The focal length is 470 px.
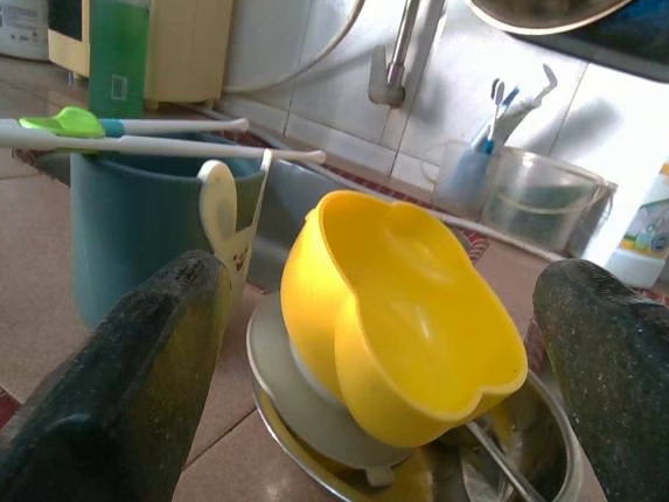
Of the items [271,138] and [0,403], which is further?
[271,138]

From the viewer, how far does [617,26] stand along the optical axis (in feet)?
1.52

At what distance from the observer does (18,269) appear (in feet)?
0.85

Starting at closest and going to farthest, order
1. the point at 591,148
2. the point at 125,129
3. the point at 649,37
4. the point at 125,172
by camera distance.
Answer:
the point at 125,172 < the point at 125,129 < the point at 649,37 < the point at 591,148

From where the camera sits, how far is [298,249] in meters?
0.18

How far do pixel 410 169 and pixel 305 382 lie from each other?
51.1 centimetres

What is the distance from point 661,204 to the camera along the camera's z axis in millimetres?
441

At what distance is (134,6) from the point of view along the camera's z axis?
50.9 cm

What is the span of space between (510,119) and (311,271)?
42.7 centimetres

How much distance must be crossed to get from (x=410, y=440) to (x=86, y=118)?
0.524 feet

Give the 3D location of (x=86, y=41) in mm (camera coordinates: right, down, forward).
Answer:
(-333, -282, 640)

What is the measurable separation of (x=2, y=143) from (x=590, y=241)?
505 mm

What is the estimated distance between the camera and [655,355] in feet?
0.20

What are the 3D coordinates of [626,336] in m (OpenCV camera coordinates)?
(0.043, 0.013, 0.067)

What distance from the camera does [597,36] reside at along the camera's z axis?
0.48m

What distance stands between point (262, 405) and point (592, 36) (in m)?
0.51

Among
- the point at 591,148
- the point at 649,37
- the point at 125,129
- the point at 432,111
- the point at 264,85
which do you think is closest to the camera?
the point at 125,129

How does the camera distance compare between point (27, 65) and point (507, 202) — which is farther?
point (27, 65)

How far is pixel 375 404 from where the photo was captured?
0.431 ft

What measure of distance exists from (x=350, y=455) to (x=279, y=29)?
0.66 meters

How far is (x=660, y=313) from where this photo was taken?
0.07m

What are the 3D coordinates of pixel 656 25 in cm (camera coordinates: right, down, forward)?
(31.3, -21.9, 44.8)

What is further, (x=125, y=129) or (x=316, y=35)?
(x=316, y=35)
